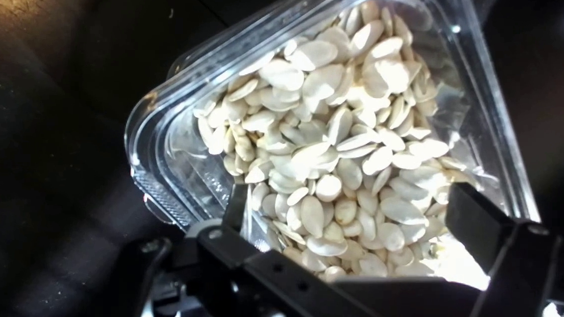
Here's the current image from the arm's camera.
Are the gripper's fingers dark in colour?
Yes, they are.

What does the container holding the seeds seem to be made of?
The container seems to be made of clear plastic.

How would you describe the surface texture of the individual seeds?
The seeds appear mostly smooth.

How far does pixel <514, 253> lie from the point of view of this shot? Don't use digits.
ninety-seven millimetres

